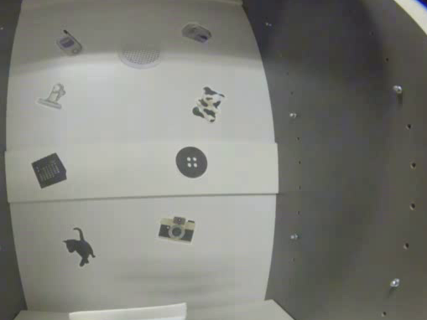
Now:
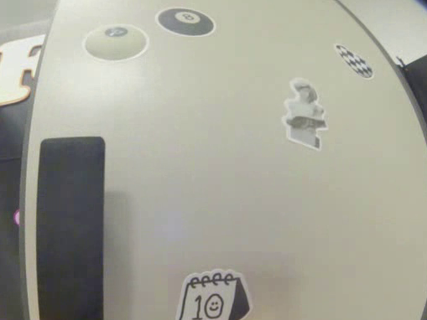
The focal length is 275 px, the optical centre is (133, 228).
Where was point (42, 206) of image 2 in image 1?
moved
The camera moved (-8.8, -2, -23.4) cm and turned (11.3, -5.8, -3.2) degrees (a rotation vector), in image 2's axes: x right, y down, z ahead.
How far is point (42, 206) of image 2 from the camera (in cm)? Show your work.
In image 1: it moved, so can't triangulate
Depth by eye ≈ 11.5 cm
